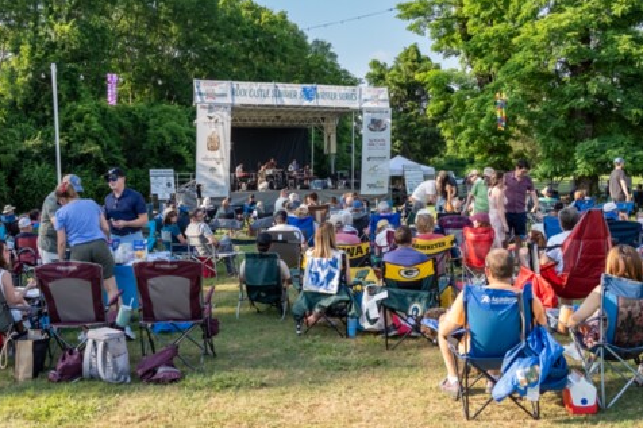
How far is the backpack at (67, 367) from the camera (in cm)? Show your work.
Edges: (48, 373), (82, 373)
Physical span: about 22.8 cm
Span in pixels = 82 - 48 = 34 px
Focal length: about 670 px
Depth = focal length * physical span / span in pixels = 670 * 22.8 / 34 = 449.3 cm
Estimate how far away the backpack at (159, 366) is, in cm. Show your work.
Edges: (136, 372), (181, 372)
Physical span: about 30.3 cm
Span in pixels = 181 - 136 = 45 px
Depth = focal length * physical span / span in pixels = 670 * 30.3 / 45 = 451.1 cm
